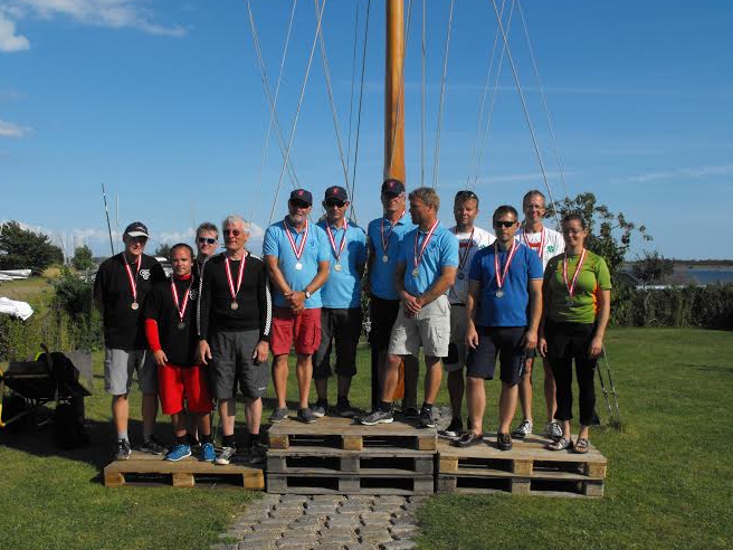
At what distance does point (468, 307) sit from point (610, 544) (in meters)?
1.96

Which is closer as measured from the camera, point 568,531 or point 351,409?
point 568,531

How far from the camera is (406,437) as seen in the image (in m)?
5.61

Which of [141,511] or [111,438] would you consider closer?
[141,511]

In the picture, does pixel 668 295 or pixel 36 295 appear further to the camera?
pixel 668 295

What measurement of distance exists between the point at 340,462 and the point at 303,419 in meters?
0.56

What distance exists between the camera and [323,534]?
14.9ft

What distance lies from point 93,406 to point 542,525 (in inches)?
230

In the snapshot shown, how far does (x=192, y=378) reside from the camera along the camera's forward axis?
5673mm

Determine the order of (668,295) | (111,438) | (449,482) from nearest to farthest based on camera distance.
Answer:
(449,482) < (111,438) < (668,295)

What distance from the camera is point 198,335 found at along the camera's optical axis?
5615 millimetres

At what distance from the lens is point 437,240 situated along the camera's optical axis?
562 cm

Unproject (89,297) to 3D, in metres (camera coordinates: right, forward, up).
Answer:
(-5.21, 13.61, -0.43)

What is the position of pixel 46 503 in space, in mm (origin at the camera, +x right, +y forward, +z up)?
(-2256, 5090, -1610)

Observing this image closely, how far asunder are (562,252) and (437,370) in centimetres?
143

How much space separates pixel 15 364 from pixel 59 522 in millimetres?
2704

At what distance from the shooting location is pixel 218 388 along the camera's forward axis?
18.4ft

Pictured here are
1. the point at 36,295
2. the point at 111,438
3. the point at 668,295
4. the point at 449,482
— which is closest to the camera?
the point at 449,482

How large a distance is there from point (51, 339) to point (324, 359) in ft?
27.2

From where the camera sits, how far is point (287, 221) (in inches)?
232

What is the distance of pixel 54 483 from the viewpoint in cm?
554

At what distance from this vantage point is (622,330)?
72.1ft

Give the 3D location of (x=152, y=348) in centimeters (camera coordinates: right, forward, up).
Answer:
(-166, 561, -57)
